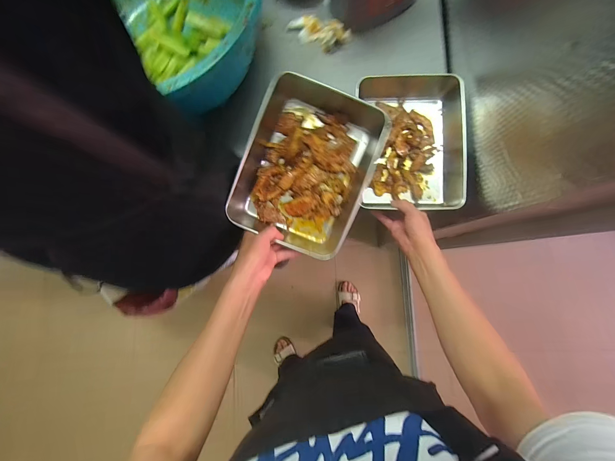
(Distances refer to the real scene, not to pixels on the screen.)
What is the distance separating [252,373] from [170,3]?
1.366m

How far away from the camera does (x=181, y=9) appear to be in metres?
0.600

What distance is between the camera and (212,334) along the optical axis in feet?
1.121

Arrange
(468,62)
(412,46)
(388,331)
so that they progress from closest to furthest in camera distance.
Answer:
1. (468,62)
2. (412,46)
3. (388,331)

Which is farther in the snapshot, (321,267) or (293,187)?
(321,267)

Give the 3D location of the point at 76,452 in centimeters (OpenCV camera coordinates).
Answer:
(-130.2, 125.1, 150.8)

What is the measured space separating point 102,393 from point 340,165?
209.1 cm

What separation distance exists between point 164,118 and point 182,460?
35.9 cm

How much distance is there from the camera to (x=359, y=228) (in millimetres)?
1234

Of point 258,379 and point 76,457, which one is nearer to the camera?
point 258,379

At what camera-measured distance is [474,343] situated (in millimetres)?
354

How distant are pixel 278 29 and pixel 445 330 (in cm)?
68.5

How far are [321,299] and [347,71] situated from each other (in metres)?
0.969

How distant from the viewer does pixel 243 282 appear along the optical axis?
372 millimetres

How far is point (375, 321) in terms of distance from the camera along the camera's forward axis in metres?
1.251

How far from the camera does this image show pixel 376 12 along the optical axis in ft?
1.740

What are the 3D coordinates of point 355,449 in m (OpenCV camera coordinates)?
(0.035, 0.160, 0.195)

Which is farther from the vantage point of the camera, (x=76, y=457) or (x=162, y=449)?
(x=76, y=457)

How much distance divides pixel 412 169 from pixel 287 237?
0.288 metres

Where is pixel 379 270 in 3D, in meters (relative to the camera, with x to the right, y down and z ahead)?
(0.335, 0.185, 1.241)

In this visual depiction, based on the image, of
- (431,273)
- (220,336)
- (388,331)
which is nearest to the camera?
(220,336)

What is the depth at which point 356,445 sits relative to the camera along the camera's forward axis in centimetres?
19.8

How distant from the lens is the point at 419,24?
57.4cm
